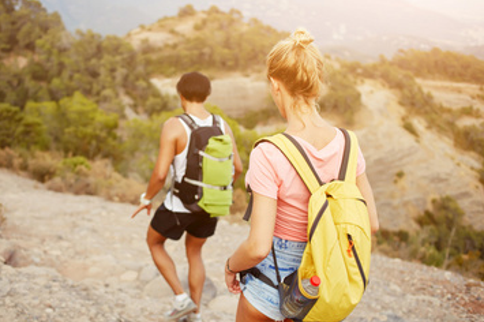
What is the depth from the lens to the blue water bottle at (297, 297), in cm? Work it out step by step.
Opposite edges: (297, 270), (297, 318)
Physical span parallel to the image plane ≈ 18.1 cm
Apparent span = 318 − 270 = 48 px
Focal length ≈ 360 px
Distance from the camera = focal length × physical span ÷ apparent span = 360 × 18.1 ÷ 48 = 135.8 cm
